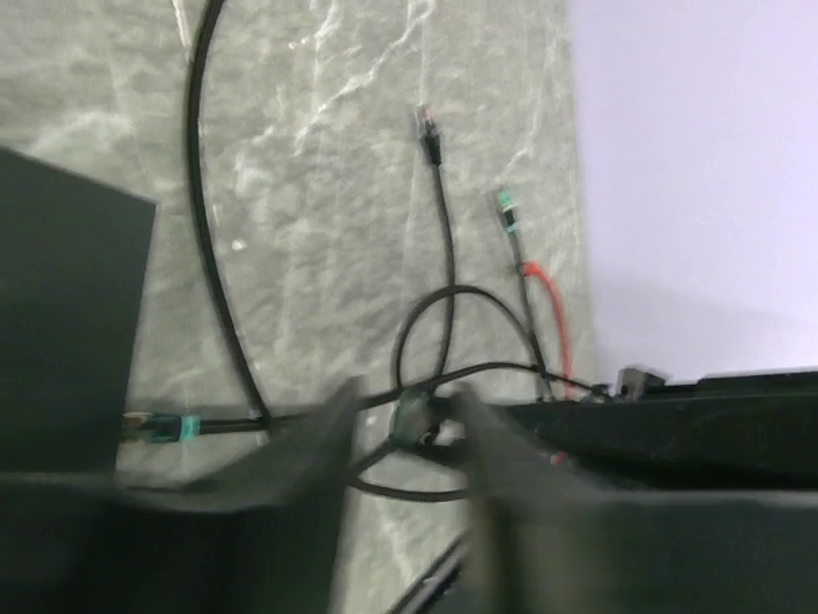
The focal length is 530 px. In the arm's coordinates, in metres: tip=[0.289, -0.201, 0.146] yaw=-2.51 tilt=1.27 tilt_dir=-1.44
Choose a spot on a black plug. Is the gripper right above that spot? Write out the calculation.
Black plug: at (427, 128)
Spot straight below the gripper: (150, 386)
Gap right in the picture ≈ 0.196 m
Gap up in the picture ≈ 0.199 m
Picture right, in the arm's axes = (cos(yaw), sin(yaw)) = (cos(-2.51), sin(-2.51)) = (-0.807, -0.590)
Picture up, in the arm's axes = (-sin(yaw), cos(yaw)) = (0.590, -0.807)
Move = gap right · picture right + gap up · picture up = 0.196 · (-0.807, -0.590) + 0.199 · (0.590, -0.807) = (-0.041, -0.276) m
Goal = tip + move = (0.289, -0.201) + (-0.041, -0.276) = (0.248, -0.477) m
Length of the move = √((-0.041)² + (-0.276)²) = 0.279 m
Lined up (within 0.02 m)? 0.279 ≥ 0.02, so no
